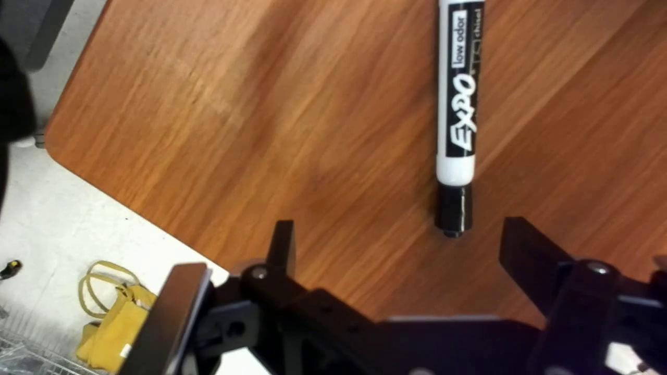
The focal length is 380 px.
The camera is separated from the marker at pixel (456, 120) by 6.8 in.
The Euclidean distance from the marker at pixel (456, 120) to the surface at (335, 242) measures 3.6 in.
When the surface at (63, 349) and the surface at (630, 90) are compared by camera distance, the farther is the surface at (63, 349).
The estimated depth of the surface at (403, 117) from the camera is 7.4 in.
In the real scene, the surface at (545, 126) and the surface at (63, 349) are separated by 60.7 in, point to point.
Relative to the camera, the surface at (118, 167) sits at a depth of 8.0 in.
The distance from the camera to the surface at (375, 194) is 8.0 in.
